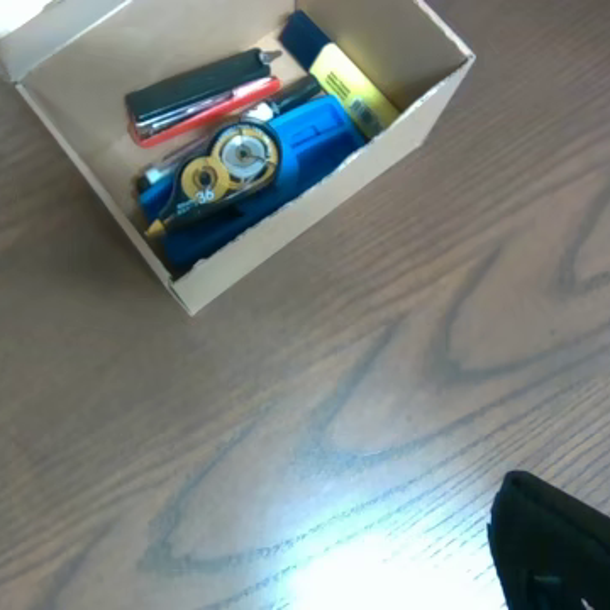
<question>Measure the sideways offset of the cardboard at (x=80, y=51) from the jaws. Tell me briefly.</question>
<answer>Maybe 8.2 cm left.</answer>
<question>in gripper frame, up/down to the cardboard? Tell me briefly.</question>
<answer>Offset is 6.6 cm up.</answer>
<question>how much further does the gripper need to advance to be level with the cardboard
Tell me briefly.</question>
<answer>Still 25.4 cm.</answer>
